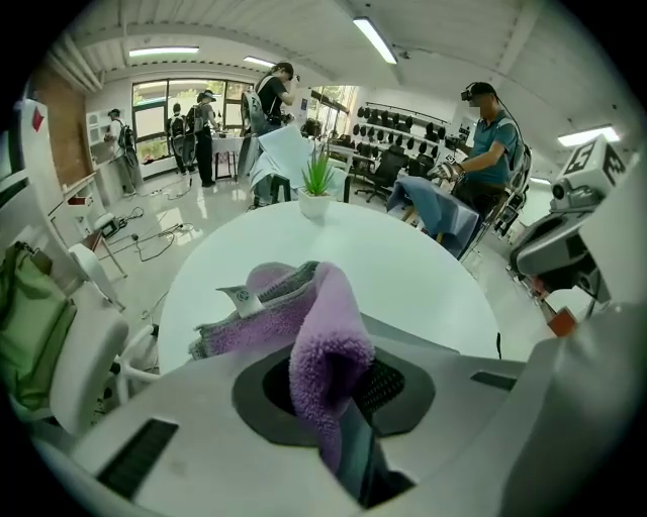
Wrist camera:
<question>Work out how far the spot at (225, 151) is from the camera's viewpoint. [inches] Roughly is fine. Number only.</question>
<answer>76</answer>
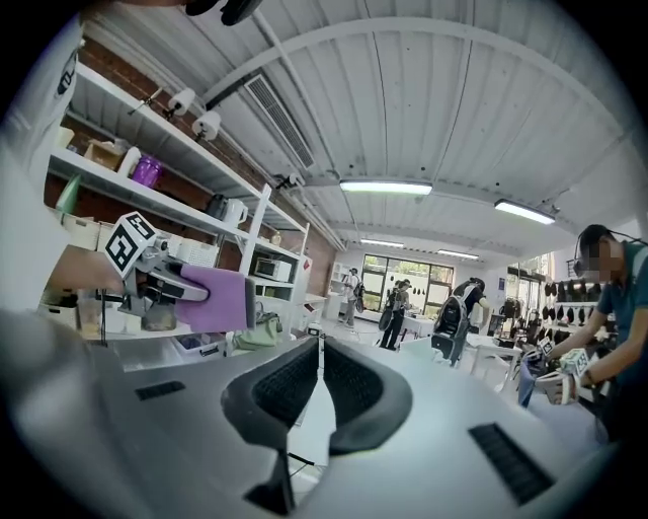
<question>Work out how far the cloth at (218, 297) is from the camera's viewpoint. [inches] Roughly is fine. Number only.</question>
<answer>9</answer>
